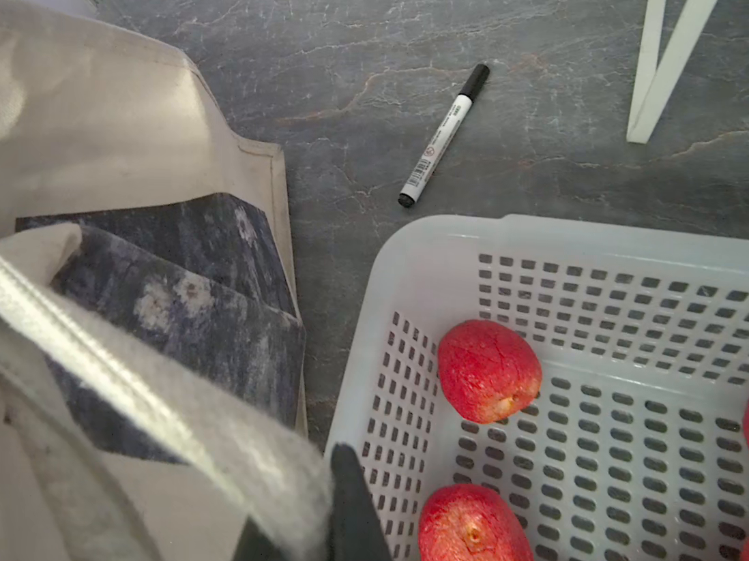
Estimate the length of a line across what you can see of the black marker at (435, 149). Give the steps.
True size ≈ 13.9 cm
Edges: (403, 206), (484, 64)
Size in the image = sqrt((484 - 403)^2 + (206 - 64)^2) = 163 px
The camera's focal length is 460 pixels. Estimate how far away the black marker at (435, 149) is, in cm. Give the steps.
Distance = focal length * true size / size in the image = 460 * 13.9 / 163 = 39.2 cm
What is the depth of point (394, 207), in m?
0.38
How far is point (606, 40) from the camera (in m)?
0.38
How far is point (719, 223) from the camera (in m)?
0.29
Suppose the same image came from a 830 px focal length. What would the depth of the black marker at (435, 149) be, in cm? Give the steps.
Distance = focal length * true size / size in the image = 830 * 13.9 / 163 = 70.8 cm
